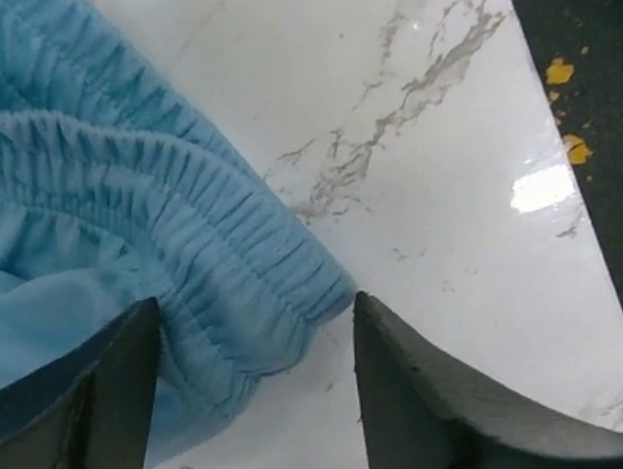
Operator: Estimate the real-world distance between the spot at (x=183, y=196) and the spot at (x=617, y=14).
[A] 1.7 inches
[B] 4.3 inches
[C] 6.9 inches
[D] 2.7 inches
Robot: [B]
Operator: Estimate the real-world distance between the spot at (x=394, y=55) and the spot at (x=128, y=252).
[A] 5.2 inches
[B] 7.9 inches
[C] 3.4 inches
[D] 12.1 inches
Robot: [C]
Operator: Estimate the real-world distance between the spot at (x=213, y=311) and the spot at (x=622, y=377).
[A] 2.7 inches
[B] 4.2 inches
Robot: [B]
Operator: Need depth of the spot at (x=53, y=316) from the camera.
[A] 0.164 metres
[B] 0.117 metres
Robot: [A]
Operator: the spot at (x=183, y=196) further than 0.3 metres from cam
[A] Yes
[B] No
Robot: [B]
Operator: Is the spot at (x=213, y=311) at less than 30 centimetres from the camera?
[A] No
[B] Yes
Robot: [B]
